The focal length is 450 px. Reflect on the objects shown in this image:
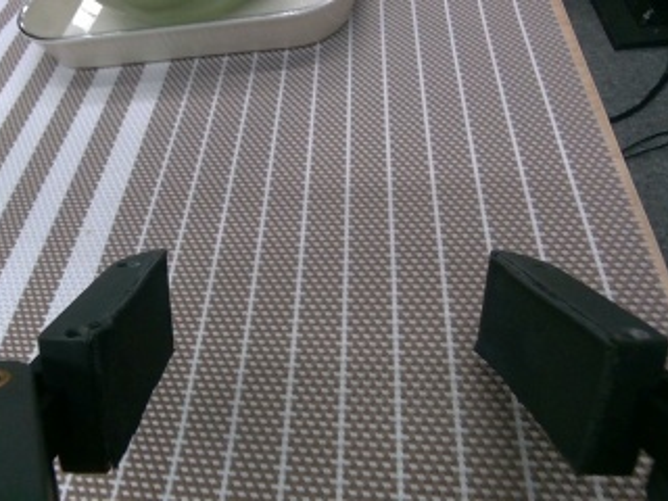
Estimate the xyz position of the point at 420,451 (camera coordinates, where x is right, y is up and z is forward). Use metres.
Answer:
(0.019, -0.044, 0.102)

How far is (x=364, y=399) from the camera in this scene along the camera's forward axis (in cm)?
10.8

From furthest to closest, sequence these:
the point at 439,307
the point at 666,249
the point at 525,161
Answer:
the point at 666,249 → the point at 525,161 → the point at 439,307

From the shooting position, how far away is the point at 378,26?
186 millimetres

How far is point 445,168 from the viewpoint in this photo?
14.3 cm

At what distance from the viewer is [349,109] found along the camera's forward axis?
16.1 centimetres

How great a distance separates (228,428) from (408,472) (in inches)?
1.66

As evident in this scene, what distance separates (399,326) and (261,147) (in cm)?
7.9

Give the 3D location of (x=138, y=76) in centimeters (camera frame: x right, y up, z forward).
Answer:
(-8.2, 7.4, 18.4)

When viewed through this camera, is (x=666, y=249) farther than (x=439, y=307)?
Yes

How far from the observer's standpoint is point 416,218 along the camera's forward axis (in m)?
0.135

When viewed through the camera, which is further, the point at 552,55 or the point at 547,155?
the point at 552,55

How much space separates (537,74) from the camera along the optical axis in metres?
0.162

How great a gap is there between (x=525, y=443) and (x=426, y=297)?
0.039 meters

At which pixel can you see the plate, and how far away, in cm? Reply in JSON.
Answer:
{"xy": [193, 32], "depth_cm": 17.3}

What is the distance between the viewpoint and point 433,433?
0.340 ft

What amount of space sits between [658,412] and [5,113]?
0.758ft

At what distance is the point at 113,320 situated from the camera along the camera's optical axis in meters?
0.068
